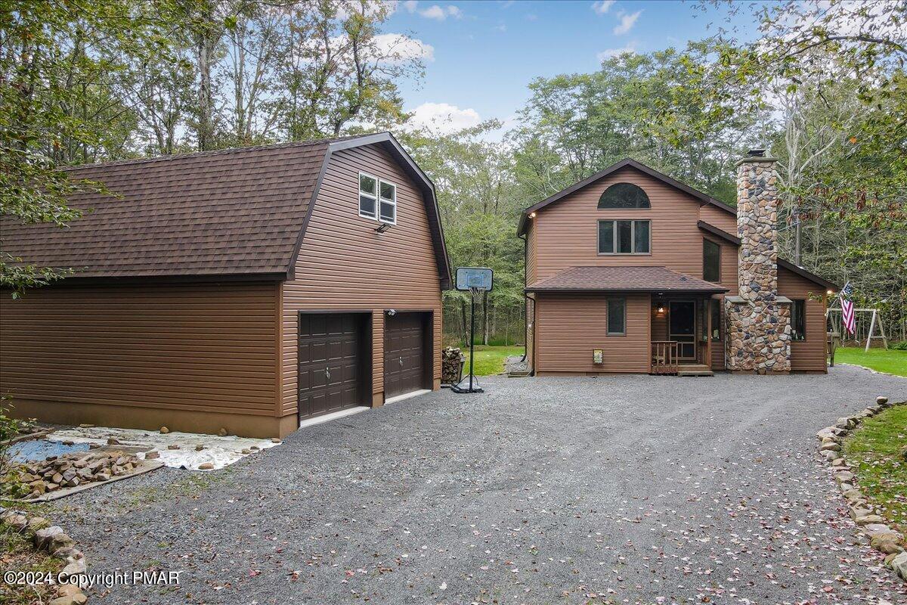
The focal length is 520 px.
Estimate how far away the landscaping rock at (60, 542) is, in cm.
435.9
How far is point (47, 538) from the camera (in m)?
4.398
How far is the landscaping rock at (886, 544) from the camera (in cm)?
452.9
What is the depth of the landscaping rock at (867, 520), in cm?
505.1
